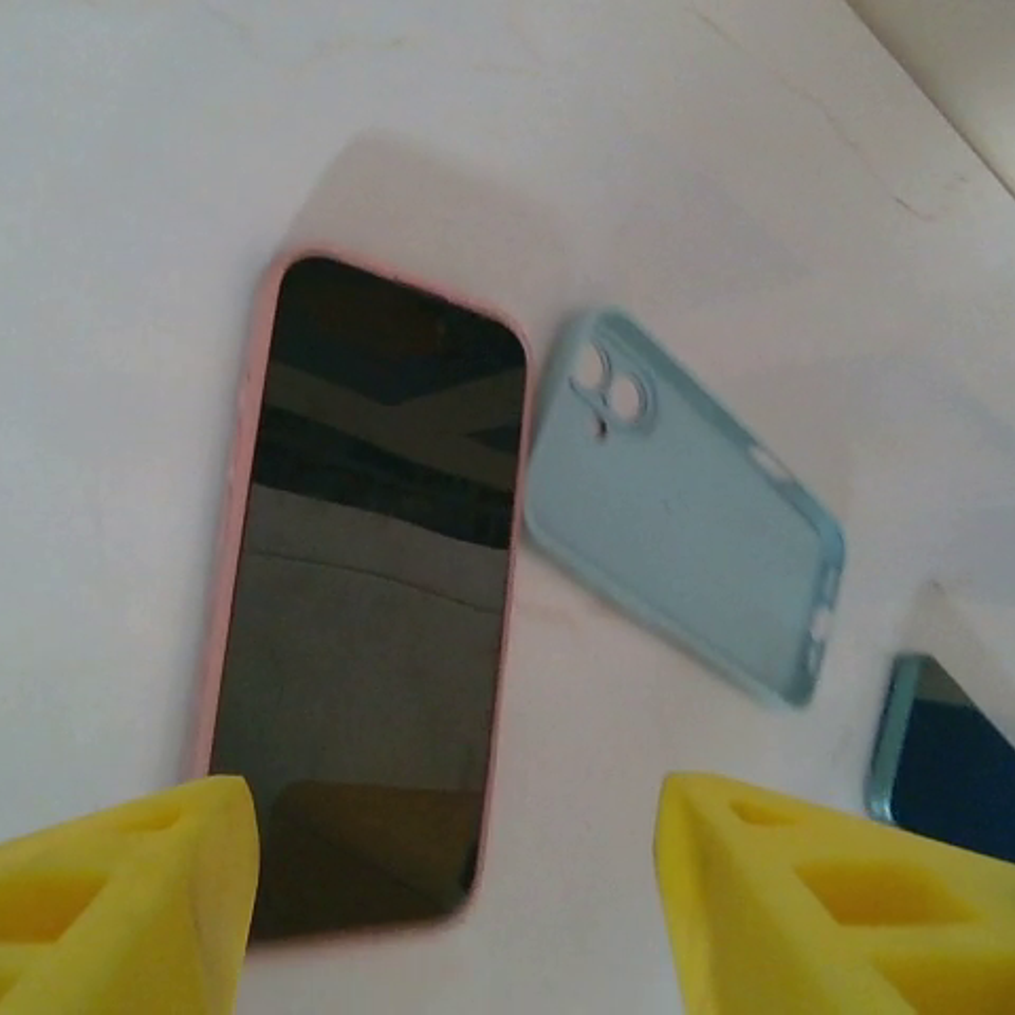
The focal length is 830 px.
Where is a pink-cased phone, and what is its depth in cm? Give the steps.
Location: (366, 637)
Edges: (324, 934), (396, 281)
Span in pixels = √((396 - 324)² + (934 - 281)²) = 657 px
Actual span ≈ 14.4 cm
Distance from the camera = focal length · actual span / span in pixels = 830 · 14.4 / 657 = 18.2 cm
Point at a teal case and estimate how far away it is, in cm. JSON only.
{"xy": [899, 730], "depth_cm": 31.8}
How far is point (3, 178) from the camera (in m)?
0.156
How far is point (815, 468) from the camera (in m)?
0.311
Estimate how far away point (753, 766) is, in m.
0.277
